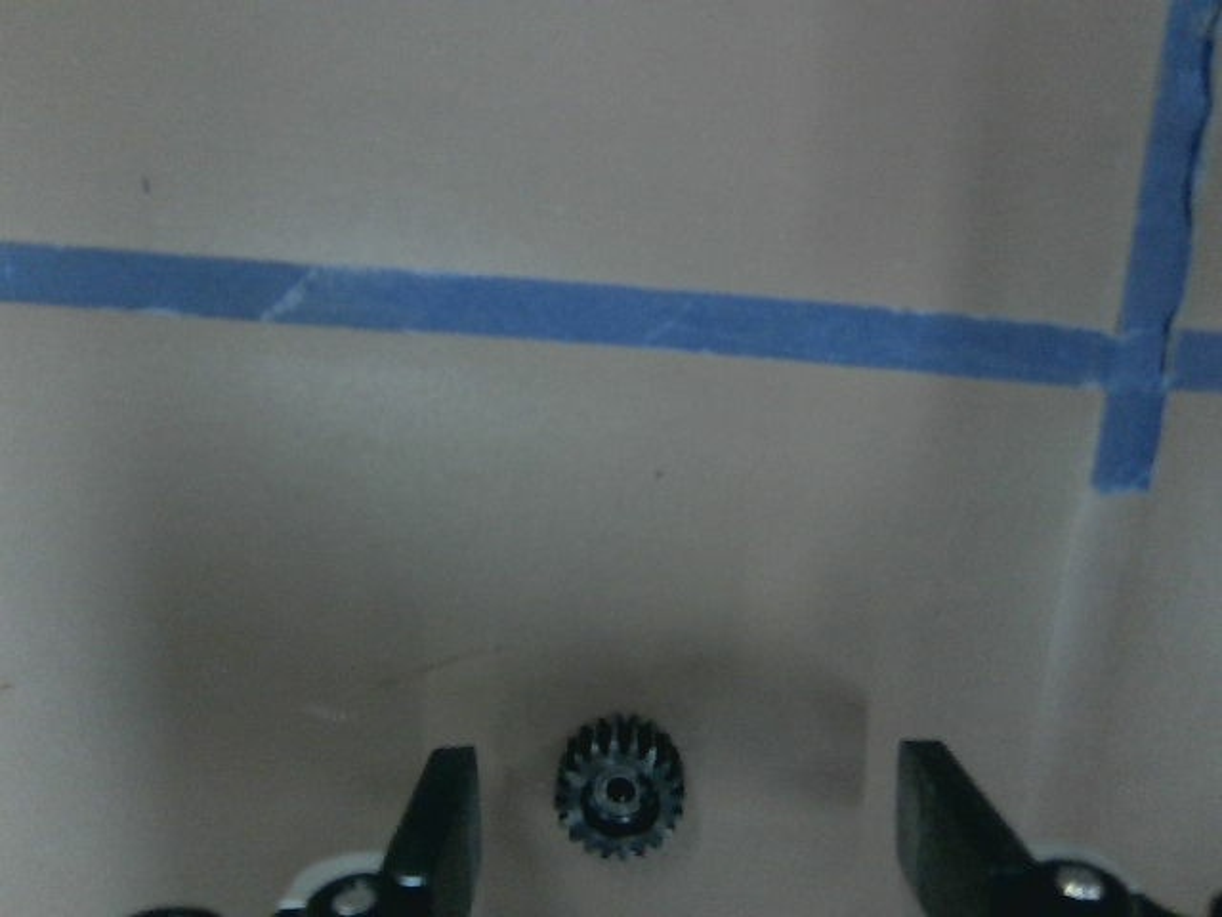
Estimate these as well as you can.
the small black toothed bearing gear - width:
2.2 cm
the small black toothed bearing gear distance from lens:
15.2 cm
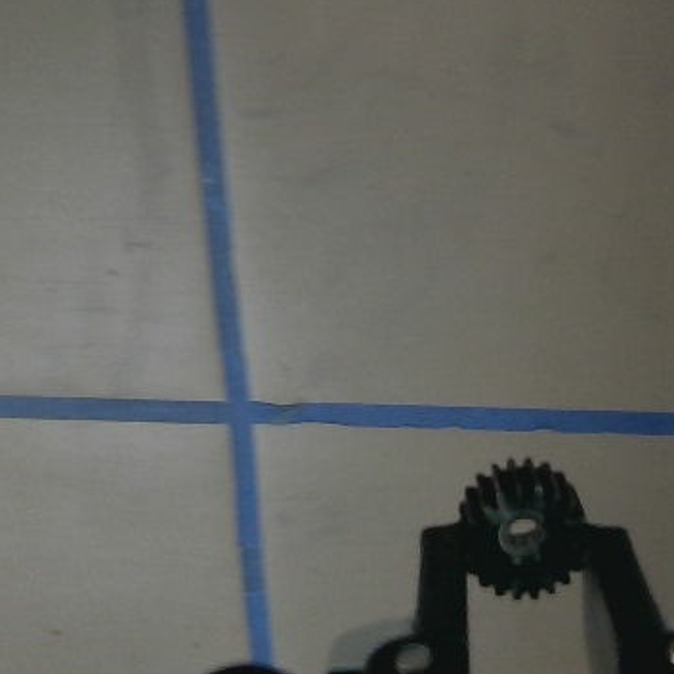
the small black toothed bearing gear distance from lens:
17.0 cm
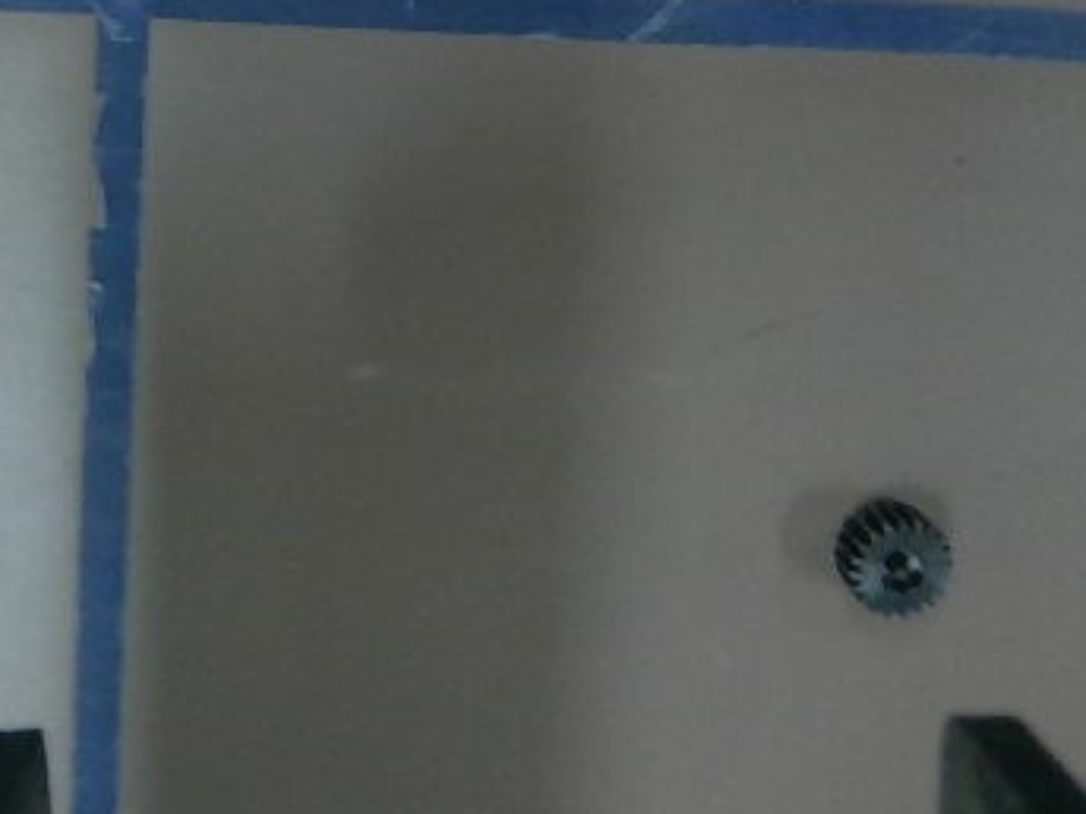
the small black toothed bearing gear distance from lens:
30.2 cm
